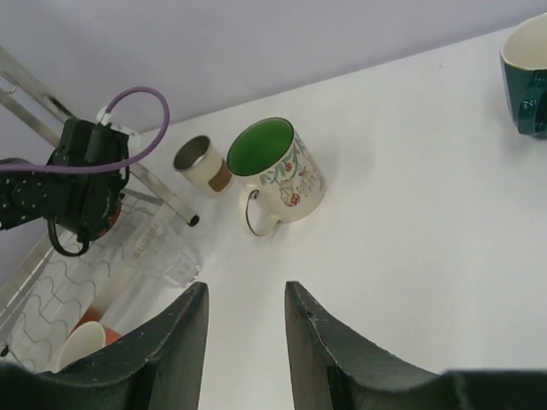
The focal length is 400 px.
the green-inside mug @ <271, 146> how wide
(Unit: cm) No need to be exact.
10 centimeters.
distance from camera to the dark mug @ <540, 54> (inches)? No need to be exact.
16 inches.
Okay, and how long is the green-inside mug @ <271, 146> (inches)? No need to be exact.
6 inches.
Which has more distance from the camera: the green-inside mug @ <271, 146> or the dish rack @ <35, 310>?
The dish rack.
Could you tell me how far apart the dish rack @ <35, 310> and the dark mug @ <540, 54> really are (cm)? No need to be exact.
80 centimeters.
